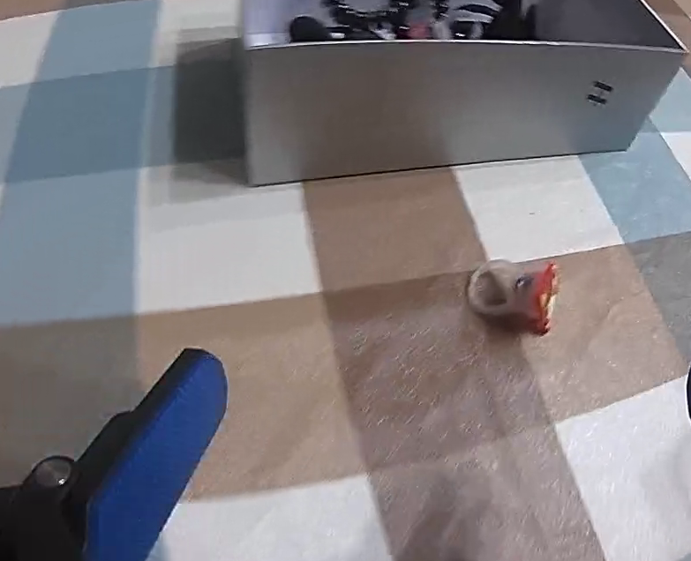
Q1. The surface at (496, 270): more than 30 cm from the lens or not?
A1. No

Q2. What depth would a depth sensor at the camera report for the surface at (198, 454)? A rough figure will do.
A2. 11 cm

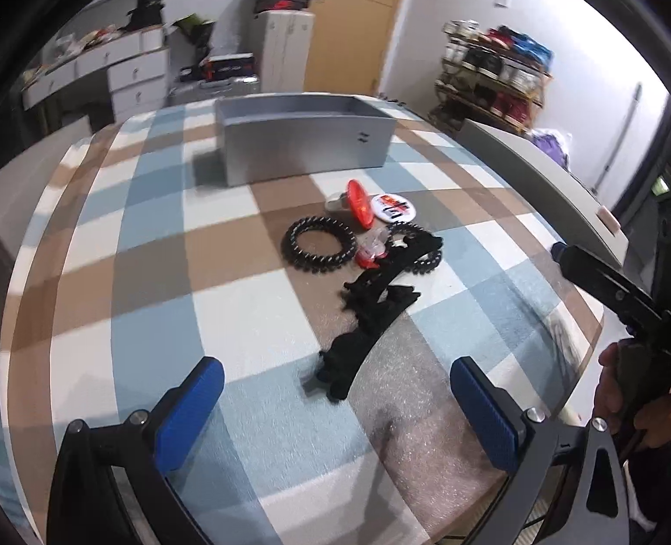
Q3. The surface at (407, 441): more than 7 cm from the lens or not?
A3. Yes

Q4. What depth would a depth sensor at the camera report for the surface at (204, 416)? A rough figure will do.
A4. 8 cm

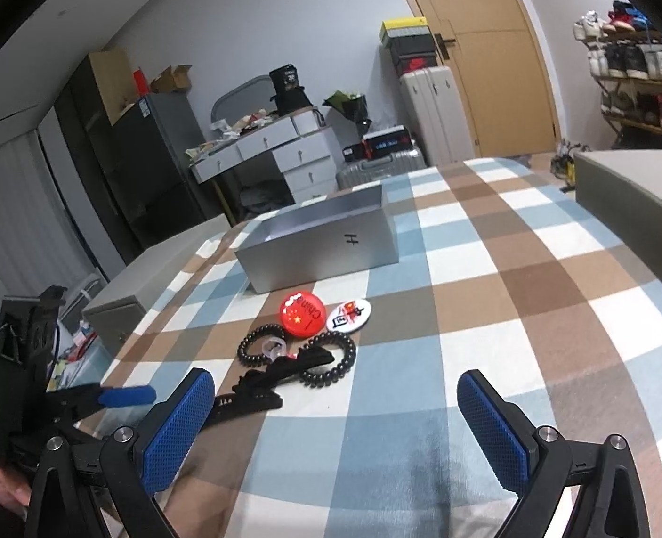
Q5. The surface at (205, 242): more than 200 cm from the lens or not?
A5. No

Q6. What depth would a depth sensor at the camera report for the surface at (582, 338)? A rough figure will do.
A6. 14 cm

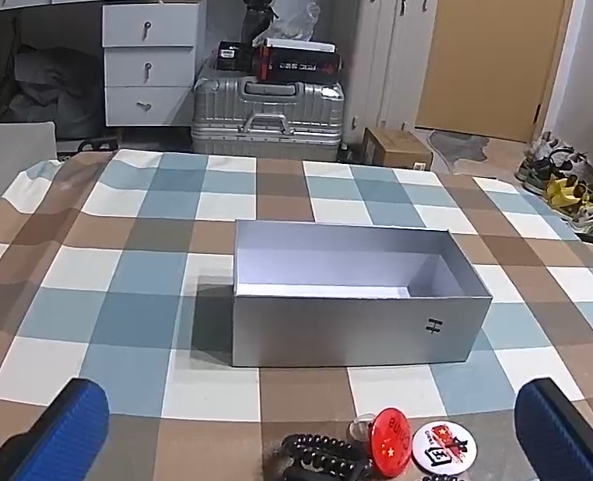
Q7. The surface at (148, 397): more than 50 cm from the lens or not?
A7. No

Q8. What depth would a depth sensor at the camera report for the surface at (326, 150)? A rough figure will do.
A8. 153 cm

